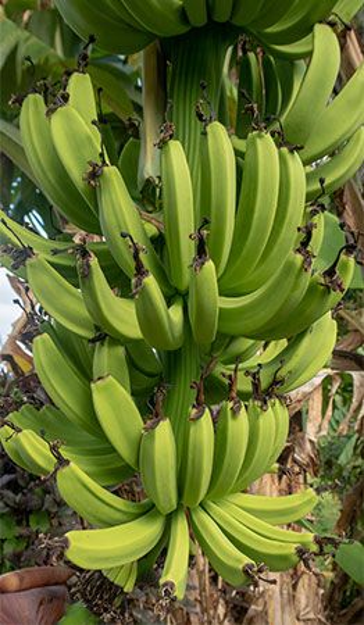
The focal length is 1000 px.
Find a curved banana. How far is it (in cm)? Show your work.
Position in the image: (253, 210)
Opposite edges: (235, 293), (268, 135)
Apparent size = √((268 - 235)² + (293 - 135)²) = 161 px
Real size ≈ 16.0 cm
Depth = focal length · real size / apparent size = 1000 · 16.0 / 161 = 99.4 cm
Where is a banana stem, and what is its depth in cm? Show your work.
Position in the image: (189, 77)
Opposite edges: (193, 186), (204, 27)
Apparent size = √((204 - 193)² + (186 - 27)²) = 159 px
Real size ≈ 16.9 cm
Depth = focal length · real size / apparent size = 1000 · 16.9 / 159 = 106.3 cm
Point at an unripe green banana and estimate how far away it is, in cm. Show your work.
Position in the image: (217, 190)
Opposite edges: (214, 121), (220, 274)
Apparent size = √((220 - 214)² + (274 - 121)²) = 153 px
Real size ≈ 15.0 cm
Depth = focal length · real size / apparent size = 1000 · 15.0 / 153 = 98.0 cm
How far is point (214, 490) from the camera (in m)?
0.989
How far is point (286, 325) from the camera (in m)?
0.986
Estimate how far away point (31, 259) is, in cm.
99.5
